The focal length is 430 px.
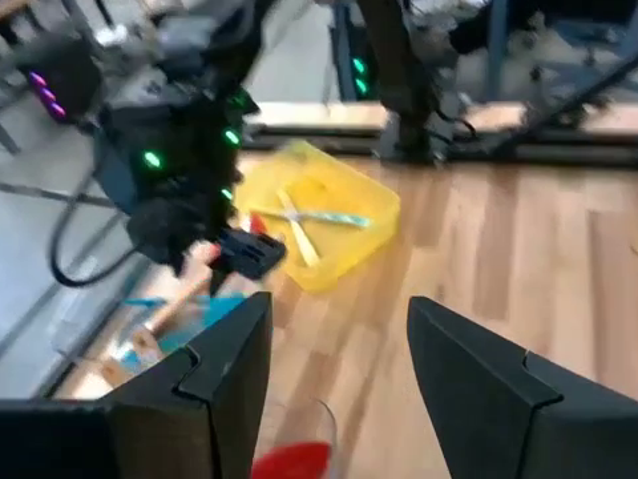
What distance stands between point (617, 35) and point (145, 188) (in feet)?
6.046

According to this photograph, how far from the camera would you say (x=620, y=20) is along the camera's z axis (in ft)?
4.960

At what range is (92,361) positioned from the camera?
1.966 feet

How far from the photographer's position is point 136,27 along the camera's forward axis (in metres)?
3.800

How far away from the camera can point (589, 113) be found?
76.0 cm

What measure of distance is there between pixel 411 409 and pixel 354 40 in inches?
57.16

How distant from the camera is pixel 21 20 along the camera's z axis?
2.797 metres

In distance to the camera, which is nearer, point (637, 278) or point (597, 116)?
point (637, 278)

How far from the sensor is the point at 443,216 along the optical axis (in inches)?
27.48

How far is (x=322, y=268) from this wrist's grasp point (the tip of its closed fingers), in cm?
48.6

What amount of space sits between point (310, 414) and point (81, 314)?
40.4 cm

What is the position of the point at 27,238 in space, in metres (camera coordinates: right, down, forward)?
(-1.653, -0.004, 2.338)

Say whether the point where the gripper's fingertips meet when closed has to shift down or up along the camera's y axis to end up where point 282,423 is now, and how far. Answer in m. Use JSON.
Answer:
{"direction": "down", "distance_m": 0.195}

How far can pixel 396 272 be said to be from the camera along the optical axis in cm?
63.1

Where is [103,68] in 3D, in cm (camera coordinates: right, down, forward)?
(-172.7, -136.5, 334.3)

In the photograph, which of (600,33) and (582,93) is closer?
(582,93)

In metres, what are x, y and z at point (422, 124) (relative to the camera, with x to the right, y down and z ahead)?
(0.172, -0.193, 0.732)

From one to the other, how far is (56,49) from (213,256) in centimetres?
321.3

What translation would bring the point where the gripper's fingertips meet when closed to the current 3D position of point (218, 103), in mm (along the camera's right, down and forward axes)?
(-86, -130, 234)

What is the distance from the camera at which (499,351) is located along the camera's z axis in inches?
2.93

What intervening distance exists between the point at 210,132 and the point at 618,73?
1.735 ft

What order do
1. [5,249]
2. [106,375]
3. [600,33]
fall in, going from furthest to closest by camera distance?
[5,249] > [600,33] > [106,375]

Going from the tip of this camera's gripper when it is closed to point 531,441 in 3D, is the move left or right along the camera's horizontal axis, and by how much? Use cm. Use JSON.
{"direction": "right", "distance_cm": 2.4}

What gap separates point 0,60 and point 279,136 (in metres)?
2.809

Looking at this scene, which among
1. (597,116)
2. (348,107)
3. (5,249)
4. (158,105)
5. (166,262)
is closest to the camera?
(158,105)

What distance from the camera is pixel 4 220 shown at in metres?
2.483

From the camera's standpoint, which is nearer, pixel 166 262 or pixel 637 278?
pixel 166 262
